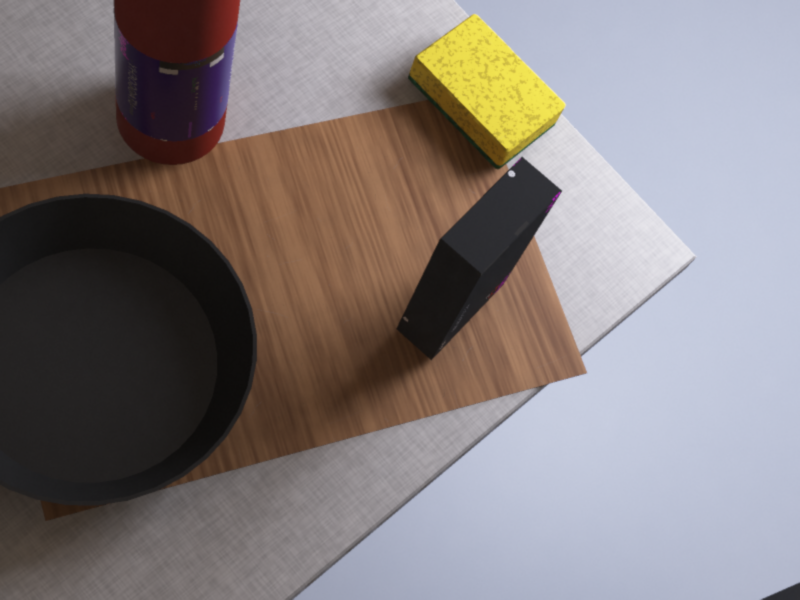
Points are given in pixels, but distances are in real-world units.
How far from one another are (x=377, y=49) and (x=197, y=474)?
15.92 inches

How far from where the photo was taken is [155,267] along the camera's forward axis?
1086 millimetres

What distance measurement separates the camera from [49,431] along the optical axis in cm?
102.4

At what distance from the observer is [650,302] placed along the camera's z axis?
1896 mm

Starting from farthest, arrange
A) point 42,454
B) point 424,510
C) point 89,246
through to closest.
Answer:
point 424,510
point 89,246
point 42,454

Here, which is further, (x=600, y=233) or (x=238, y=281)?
(x=600, y=233)

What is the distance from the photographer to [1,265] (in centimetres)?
105.3

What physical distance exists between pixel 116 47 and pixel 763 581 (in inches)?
45.00

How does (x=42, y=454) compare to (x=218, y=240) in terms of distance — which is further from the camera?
(x=218, y=240)

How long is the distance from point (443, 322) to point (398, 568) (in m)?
0.730

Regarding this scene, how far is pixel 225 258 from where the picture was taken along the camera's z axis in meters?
1.055

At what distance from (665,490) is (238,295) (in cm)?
91.3

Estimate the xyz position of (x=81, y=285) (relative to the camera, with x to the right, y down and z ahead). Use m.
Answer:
(-0.243, -0.011, 1.070)

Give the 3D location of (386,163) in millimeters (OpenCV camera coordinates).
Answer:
(-11, -113, 1161)

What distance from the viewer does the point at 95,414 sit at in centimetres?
103.4

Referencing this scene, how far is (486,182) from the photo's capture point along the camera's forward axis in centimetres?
117.1

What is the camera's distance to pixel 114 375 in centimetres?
104.8

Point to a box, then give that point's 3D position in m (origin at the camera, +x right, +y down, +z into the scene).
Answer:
(477, 257), at (0.052, -0.029, 0.948)
